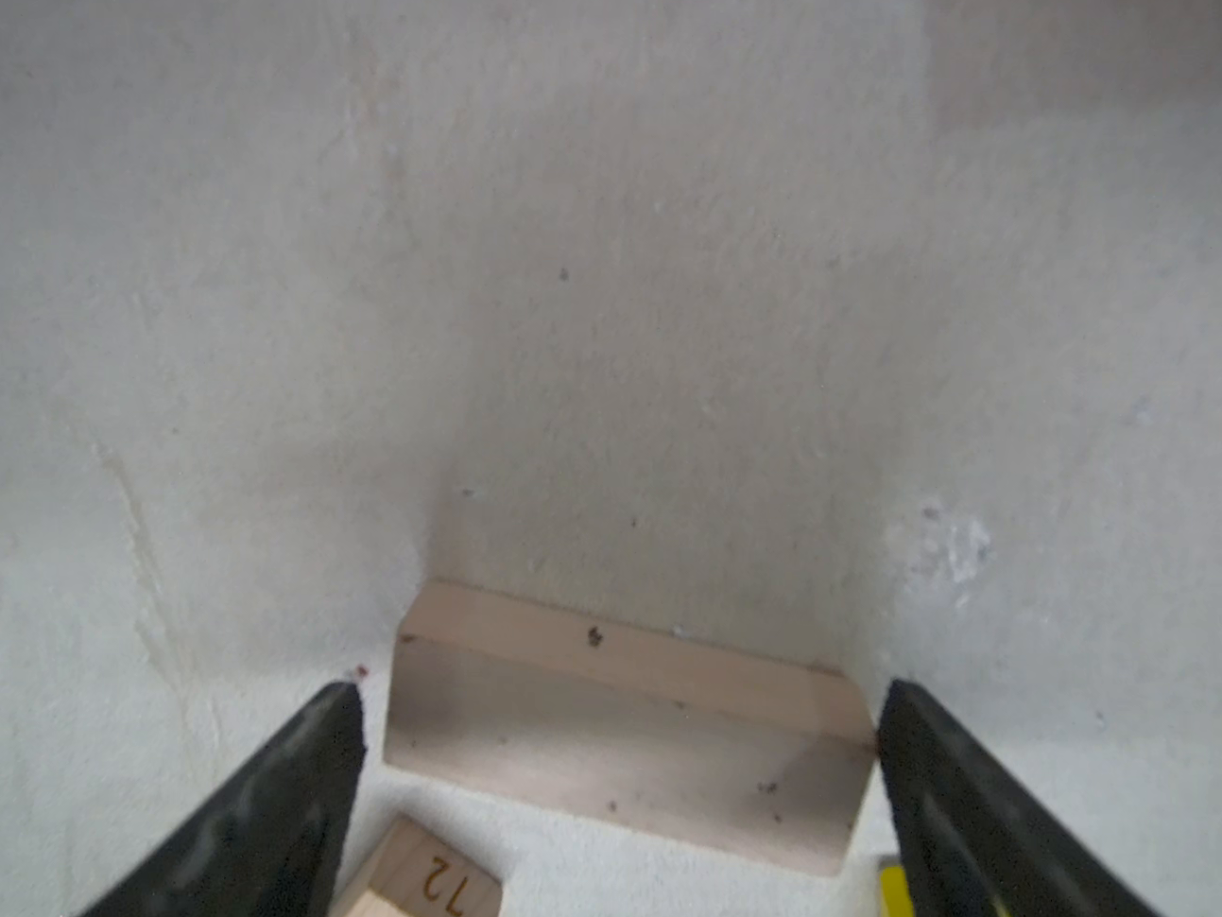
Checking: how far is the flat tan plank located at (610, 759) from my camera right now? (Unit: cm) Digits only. 9.9
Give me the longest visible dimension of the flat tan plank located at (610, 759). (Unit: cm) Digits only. 7.4
